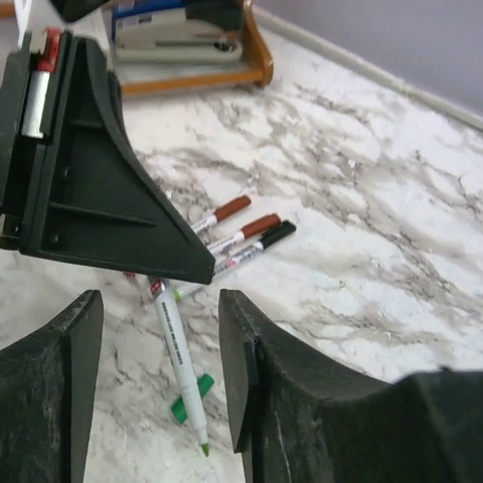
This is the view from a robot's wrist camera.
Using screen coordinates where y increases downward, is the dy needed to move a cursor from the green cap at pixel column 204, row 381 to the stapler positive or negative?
negative
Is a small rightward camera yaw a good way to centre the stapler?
no
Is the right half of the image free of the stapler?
yes
